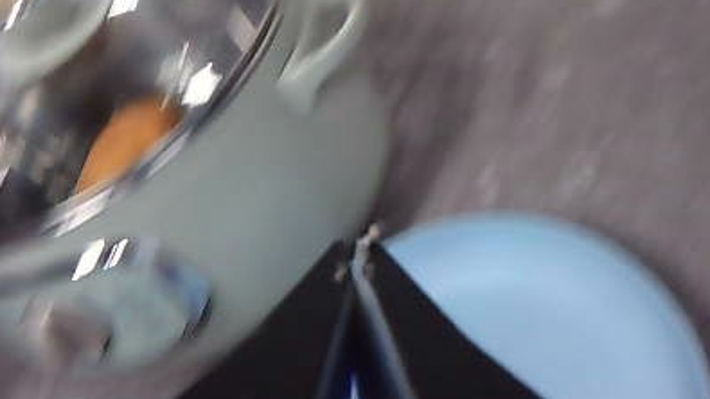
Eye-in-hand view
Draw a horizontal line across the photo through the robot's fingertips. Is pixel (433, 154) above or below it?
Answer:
above
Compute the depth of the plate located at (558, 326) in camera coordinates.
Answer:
~35.1 centimetres
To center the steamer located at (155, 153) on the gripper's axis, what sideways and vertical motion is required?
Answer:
8.4 centimetres left, 7.1 centimetres down
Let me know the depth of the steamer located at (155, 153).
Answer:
~34.4 centimetres
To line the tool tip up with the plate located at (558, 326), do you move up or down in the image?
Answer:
down
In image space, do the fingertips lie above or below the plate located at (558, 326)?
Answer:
above
